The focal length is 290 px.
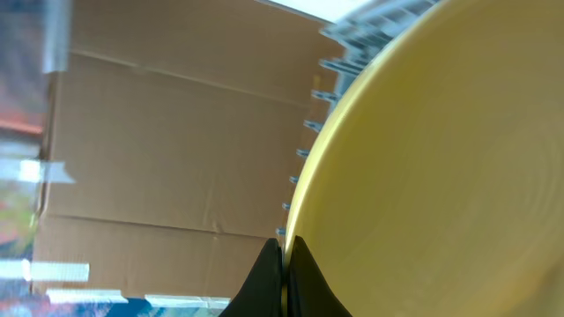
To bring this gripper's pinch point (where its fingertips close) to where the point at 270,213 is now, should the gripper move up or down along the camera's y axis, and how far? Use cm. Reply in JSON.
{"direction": "down", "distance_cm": 12.1}

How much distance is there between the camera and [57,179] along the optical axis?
656 mm

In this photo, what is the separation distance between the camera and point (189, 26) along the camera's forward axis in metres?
0.651

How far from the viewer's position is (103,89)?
0.638 meters

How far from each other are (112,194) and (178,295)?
0.330m

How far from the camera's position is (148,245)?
2.404 ft

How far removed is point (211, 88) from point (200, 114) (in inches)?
2.74

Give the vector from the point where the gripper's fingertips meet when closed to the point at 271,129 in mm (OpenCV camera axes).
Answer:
(-20, -105, 649)

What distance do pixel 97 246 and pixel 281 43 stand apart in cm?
67.9

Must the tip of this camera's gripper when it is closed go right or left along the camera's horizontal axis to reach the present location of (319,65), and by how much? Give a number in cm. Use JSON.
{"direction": "right", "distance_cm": 10.3}

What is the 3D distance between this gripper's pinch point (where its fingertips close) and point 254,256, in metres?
0.756

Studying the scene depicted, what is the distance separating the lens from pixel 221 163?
732 millimetres

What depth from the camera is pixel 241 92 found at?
0.707m

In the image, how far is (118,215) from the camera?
2.301ft

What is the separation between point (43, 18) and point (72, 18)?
54 mm

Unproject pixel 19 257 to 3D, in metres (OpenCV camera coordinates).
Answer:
(-0.617, 0.239, 0.674)

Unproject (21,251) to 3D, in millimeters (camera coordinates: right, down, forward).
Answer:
(-611, 224, 671)

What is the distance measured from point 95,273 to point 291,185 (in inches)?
21.57

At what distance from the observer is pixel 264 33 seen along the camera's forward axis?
2.263ft

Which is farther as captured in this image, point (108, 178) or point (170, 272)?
point (170, 272)

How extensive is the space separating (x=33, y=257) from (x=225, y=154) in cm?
51.8

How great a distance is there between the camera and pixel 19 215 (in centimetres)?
65.5

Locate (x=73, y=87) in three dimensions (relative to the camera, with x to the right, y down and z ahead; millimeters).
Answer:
(-454, -153, 625)

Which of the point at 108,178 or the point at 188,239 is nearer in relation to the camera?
the point at 108,178
